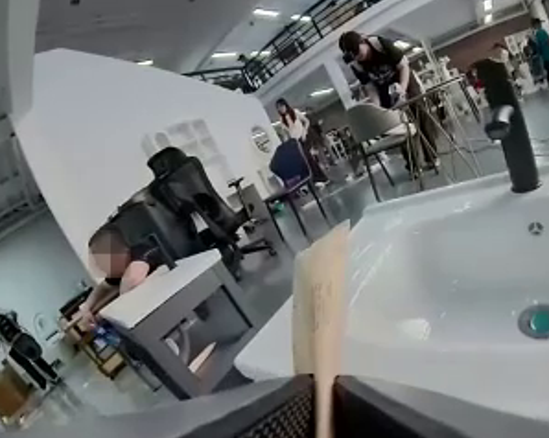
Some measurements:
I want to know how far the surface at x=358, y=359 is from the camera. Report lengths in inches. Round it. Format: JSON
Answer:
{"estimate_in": 8}
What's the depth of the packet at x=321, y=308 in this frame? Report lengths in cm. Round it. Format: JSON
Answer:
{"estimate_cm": 11}
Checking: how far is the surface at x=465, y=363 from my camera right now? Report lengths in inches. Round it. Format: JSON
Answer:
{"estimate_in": 6}
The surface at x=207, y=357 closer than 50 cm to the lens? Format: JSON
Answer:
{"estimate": false}
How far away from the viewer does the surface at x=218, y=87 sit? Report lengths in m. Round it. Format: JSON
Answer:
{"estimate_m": 4.79}
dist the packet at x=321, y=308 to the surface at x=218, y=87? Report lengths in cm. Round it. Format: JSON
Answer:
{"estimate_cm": 534}
